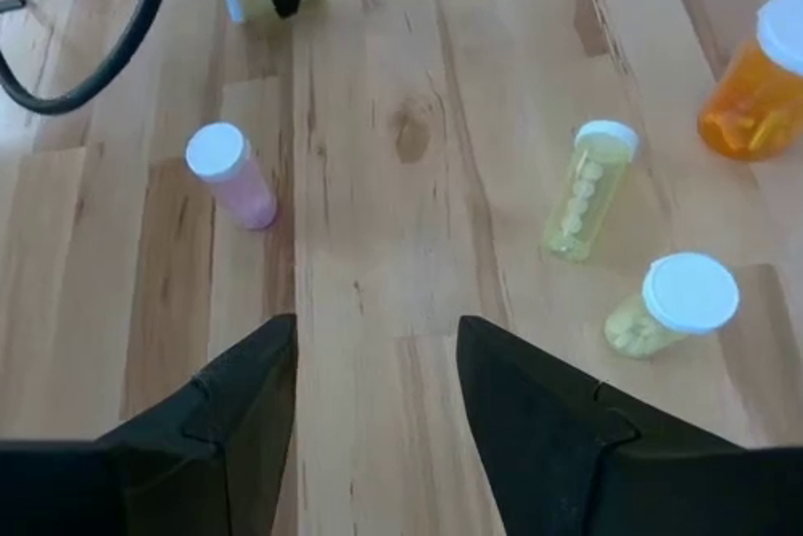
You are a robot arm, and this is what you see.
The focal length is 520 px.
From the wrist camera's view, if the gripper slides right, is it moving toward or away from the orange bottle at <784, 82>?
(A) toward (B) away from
(A) toward
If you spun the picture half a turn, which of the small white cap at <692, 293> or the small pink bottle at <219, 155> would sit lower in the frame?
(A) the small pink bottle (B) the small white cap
(A) the small pink bottle
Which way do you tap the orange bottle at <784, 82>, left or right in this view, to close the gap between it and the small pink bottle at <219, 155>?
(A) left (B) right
(A) left
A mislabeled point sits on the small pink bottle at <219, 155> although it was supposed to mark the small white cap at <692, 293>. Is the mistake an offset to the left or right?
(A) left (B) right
(A) left
